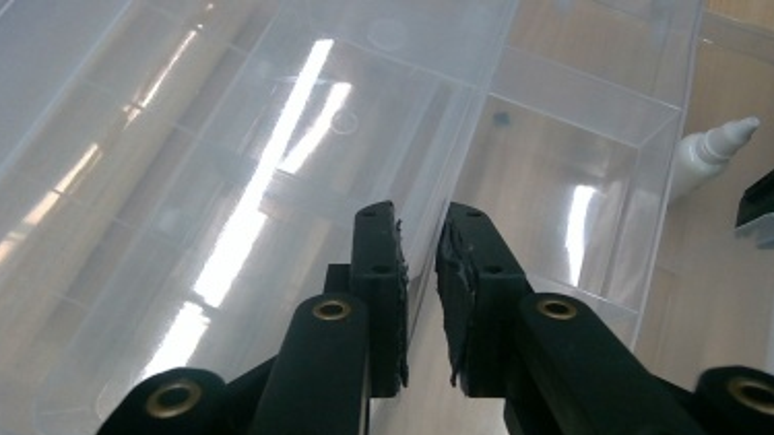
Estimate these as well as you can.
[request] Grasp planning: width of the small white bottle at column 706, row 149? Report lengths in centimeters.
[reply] Approximately 3 cm
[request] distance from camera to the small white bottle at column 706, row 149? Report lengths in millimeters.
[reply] Approximately 260 mm
